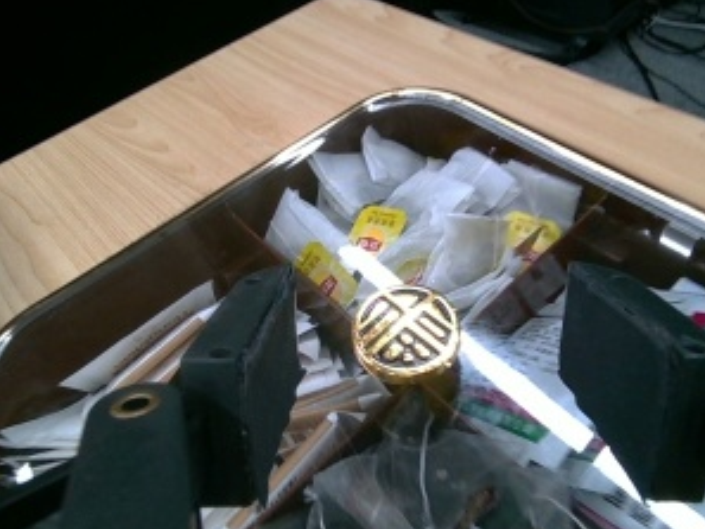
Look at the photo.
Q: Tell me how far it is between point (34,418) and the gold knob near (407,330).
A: 0.153m
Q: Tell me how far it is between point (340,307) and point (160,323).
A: 0.077m
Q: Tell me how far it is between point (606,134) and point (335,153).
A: 0.181m
